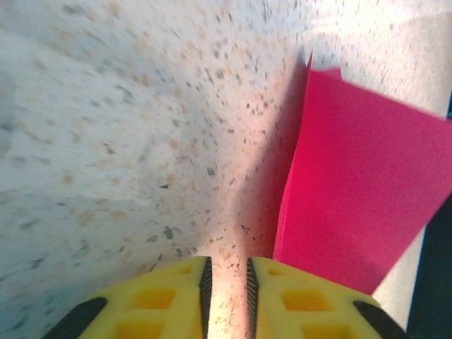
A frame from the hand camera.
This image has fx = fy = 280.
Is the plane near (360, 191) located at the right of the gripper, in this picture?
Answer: yes
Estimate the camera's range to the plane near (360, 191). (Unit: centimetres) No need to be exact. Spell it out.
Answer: twelve centimetres
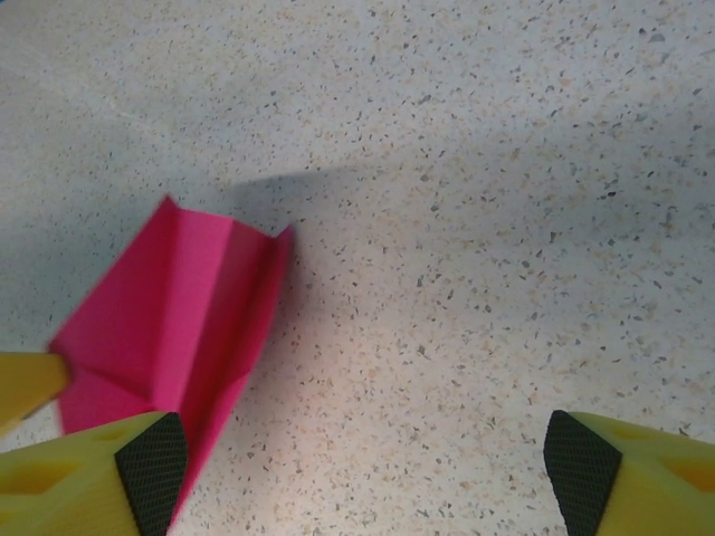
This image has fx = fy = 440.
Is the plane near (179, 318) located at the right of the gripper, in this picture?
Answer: no
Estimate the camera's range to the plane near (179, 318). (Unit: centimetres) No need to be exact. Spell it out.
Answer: twenty centimetres
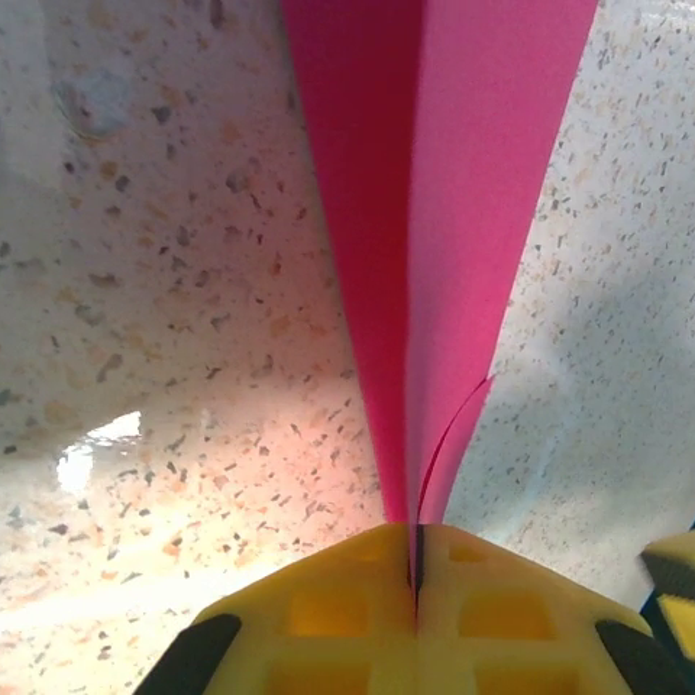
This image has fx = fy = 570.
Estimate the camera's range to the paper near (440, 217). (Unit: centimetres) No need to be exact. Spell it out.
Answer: eleven centimetres
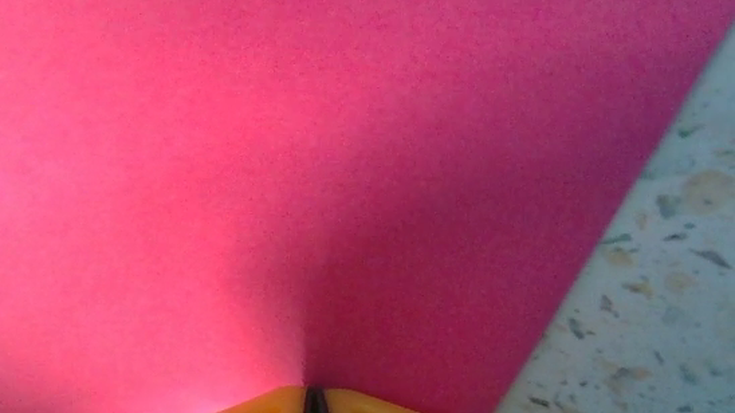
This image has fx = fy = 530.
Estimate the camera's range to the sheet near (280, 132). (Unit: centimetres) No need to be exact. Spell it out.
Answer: seven centimetres
